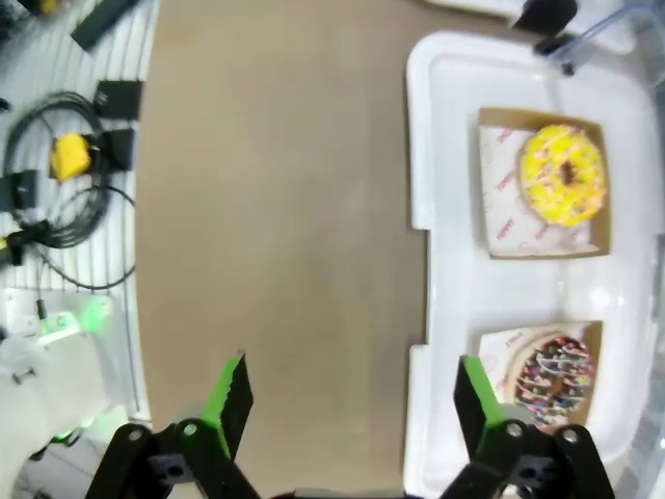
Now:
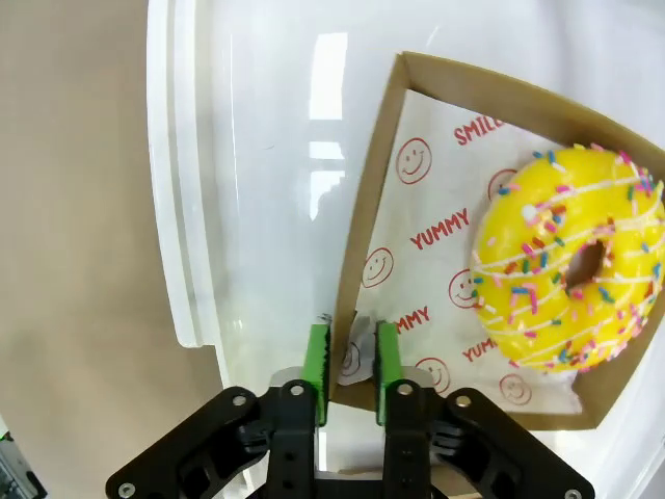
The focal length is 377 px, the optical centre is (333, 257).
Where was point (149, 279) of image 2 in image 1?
[376, 205]
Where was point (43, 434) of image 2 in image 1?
[206, 367]
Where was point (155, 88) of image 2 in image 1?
[414, 103]
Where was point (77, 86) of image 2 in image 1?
[335, 95]
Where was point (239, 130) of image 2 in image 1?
[443, 129]
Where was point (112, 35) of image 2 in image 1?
[360, 74]
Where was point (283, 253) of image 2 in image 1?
[460, 185]
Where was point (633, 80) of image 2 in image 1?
[588, 117]
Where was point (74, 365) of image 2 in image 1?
[289, 278]
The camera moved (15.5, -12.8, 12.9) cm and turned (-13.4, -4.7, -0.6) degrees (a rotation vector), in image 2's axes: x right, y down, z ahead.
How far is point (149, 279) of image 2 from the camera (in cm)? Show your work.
Match in image 1: (376, 205)
Lens distortion: too large to triangulate
Depth ≈ 17.1 cm
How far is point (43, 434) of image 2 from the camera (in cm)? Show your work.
Match in image 1: (206, 367)
Lens distortion: too large to triangulate
Depth ≈ 22.6 cm
